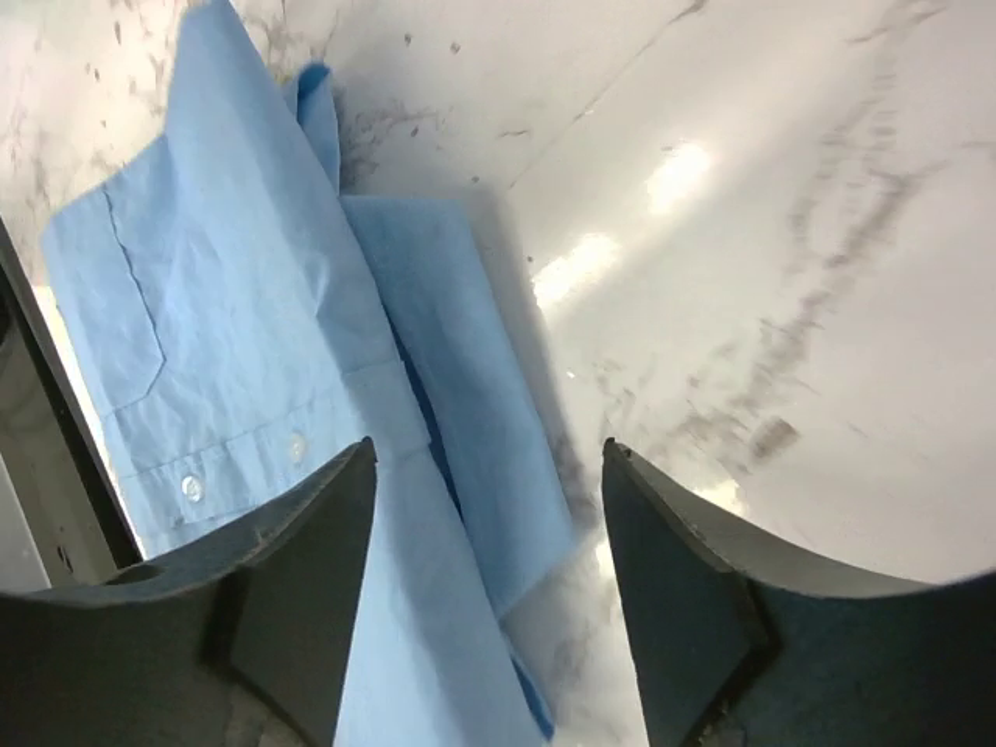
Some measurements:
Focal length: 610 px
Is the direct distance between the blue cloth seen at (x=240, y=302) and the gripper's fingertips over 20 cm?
No.
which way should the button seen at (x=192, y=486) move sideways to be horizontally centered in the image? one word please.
Right.
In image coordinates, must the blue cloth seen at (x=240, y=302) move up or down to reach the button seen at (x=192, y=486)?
Down.
